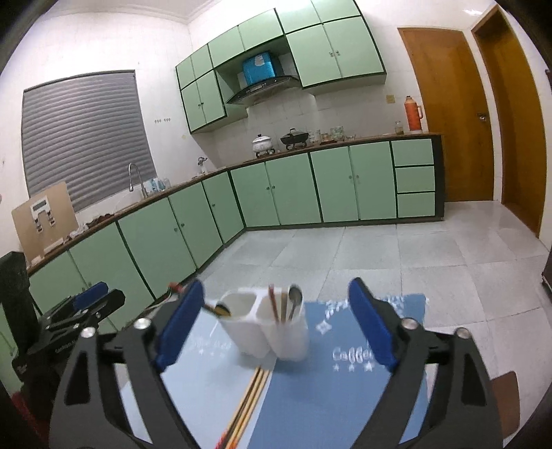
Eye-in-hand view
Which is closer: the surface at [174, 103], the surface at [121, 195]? Comparing the surface at [174, 103] and the surface at [121, 195], the smaller distance from the camera belongs to the surface at [121, 195].
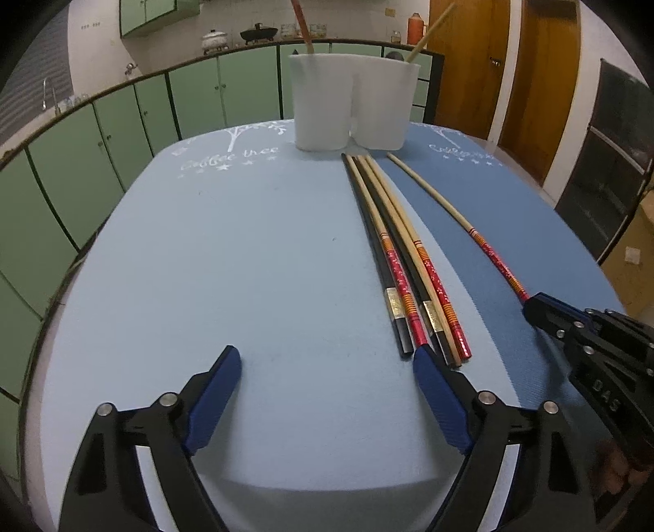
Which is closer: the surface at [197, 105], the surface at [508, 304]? Comparing the surface at [197, 105] and the surface at [508, 304], the smaller distance from the camera belongs to the surface at [508, 304].
